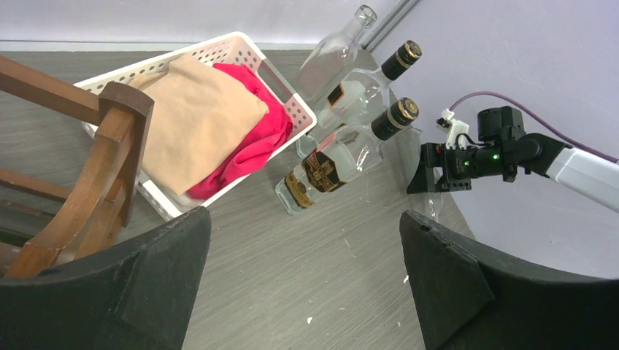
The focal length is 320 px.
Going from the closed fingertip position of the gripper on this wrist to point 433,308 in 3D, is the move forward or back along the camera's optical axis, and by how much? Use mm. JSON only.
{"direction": "back", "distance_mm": 42}

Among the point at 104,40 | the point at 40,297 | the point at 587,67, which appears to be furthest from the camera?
the point at 587,67

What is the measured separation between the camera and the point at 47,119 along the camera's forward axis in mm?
412

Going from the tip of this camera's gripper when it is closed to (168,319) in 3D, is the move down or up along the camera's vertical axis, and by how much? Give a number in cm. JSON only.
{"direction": "down", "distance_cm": 3.0}

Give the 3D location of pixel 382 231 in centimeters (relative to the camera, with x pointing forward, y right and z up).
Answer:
(63.2, 14.6, -10.9)

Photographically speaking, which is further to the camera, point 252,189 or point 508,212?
point 508,212

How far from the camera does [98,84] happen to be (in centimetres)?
38.8

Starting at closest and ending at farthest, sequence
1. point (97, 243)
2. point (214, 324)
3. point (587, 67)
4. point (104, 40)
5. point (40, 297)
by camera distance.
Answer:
1. point (40, 297)
2. point (97, 243)
3. point (214, 324)
4. point (104, 40)
5. point (587, 67)

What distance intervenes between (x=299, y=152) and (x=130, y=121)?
1.349 feet

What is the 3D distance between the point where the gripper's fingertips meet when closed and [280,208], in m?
0.391

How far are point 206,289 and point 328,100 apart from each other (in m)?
0.339

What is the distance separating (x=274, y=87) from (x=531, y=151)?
0.446 metres

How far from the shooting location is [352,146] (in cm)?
39.6

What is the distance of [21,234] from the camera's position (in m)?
0.342

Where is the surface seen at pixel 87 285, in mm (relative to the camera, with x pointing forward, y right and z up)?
(68, -48, -24)

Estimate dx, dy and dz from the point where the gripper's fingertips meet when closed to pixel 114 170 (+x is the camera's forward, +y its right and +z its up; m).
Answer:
(0.057, -0.126, 0.022)

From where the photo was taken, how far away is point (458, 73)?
2.447 feet

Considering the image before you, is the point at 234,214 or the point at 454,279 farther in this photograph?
the point at 234,214

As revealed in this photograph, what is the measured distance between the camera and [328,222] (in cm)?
57.3

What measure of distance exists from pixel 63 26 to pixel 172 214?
13.70 inches

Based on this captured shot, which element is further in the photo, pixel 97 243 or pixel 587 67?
pixel 587 67

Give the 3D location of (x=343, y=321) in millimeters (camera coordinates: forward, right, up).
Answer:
(509, 55, -235)

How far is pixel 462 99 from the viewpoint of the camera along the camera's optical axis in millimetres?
754

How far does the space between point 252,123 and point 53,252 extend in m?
0.312

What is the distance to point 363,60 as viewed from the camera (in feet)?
2.833

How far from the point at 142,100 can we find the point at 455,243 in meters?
0.199

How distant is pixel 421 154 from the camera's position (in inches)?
25.76
